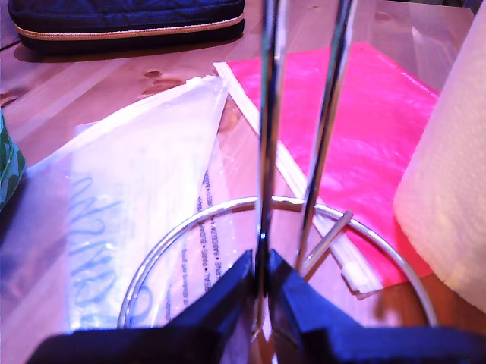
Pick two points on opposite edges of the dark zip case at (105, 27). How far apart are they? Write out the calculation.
Physical size ≈ 23.0 cm
Opposite edges: (15, 27), (244, 27)
Size in the image = 244 - 15 = 229 px
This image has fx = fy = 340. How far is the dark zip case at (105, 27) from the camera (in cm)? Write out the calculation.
Depth = focal length * physical size / size in the image = 340 * 23.0 / 229 = 34.1 cm
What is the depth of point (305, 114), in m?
0.274
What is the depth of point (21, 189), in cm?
20.6
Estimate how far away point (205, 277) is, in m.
0.166
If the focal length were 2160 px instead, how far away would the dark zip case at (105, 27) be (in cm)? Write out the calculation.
Depth = focal length * physical size / size in the image = 2160 * 23.0 / 229 = 216.9 cm
